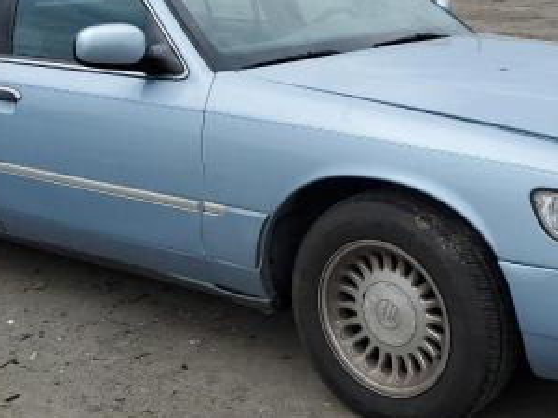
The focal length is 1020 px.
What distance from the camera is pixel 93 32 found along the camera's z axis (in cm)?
343

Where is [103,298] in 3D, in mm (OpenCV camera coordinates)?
(-749, 380, 4448)

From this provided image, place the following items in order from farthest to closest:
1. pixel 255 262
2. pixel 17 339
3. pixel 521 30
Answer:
pixel 521 30 > pixel 17 339 > pixel 255 262

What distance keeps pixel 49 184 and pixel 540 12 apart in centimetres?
1524

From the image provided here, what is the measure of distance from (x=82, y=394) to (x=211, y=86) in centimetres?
114

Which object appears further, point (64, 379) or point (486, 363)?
point (64, 379)

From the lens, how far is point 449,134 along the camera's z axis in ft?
9.46

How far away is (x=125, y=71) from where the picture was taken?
12.0 ft

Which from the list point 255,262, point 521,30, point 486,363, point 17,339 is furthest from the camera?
point 521,30

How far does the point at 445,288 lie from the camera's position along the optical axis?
289 cm

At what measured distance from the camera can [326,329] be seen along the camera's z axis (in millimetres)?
3271

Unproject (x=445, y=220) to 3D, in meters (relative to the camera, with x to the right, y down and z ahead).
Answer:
(0.48, 0.03, 2.91)

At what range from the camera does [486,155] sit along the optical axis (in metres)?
2.79

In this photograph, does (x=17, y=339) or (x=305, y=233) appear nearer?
(x=305, y=233)

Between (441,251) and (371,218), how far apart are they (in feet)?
0.86

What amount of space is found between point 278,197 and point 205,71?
1.76 feet

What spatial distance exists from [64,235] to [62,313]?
1.43 ft

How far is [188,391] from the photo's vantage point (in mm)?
3560

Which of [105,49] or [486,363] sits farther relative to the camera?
[105,49]

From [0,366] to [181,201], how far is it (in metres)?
0.96

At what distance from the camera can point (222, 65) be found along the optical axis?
348 cm

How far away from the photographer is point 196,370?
12.2ft

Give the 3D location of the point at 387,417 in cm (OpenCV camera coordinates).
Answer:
(34, 64, 316)
